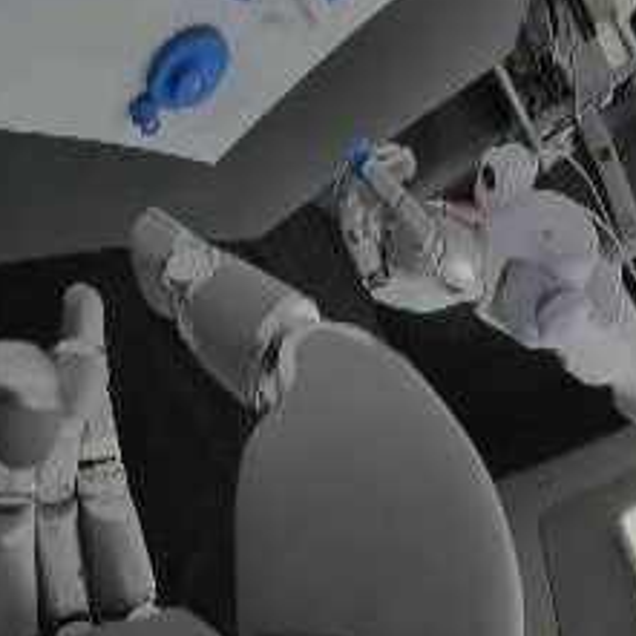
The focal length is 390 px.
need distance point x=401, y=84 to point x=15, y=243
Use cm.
52.3
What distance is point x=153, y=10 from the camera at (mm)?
190
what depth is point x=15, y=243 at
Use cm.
28.1
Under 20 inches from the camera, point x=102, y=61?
Yes.
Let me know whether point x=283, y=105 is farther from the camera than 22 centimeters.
Yes.
